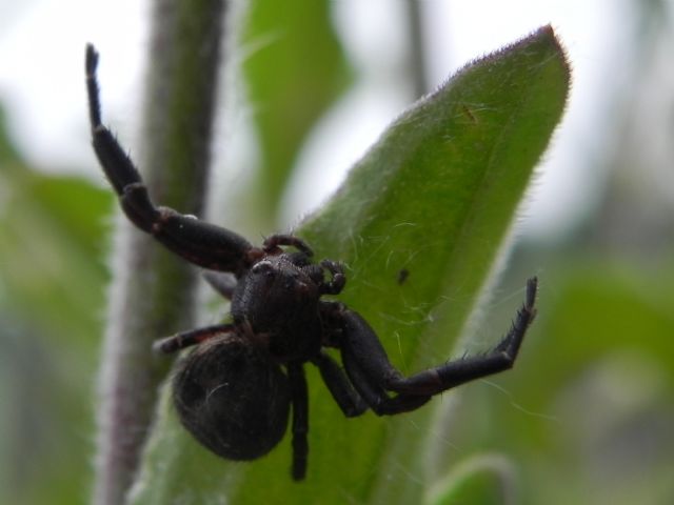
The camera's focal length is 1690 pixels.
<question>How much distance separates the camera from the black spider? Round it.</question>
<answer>7 centimetres</answer>
